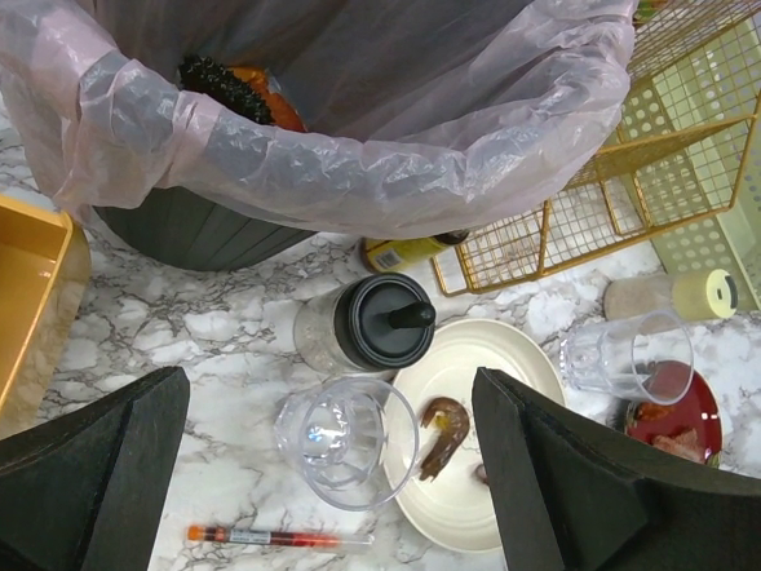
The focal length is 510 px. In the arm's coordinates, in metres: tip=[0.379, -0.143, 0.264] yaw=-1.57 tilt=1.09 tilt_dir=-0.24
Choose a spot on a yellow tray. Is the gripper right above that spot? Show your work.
Yellow tray: pixel (13, 265)
Spot straight below the gripper: (202, 392)
Gap right in the image ≈ -0.108 m
Gap up in the image ≈ 0.059 m
Image right, in the arm's axes = (cos(yaw), sin(yaw)) = (cos(-1.57), sin(-1.57)) = (0.001, -1.000)
Image up, in the arm's axes = (-sin(yaw), cos(yaw)) = (1.000, 0.001)
Move = gap right × image right + gap up × image up = -0.108 × (0.001, -1.000) + 0.059 × (1.000, 0.001) = (0.059, 0.108) m
New position = tip + move = (0.379, -0.143) + (0.059, 0.108) = (0.438, -0.035) m
Length of the move = √(0.059² + 0.108²) = 0.123 m
Lined up (within 0.02 m)? 0.123 ≥ 0.02, so no
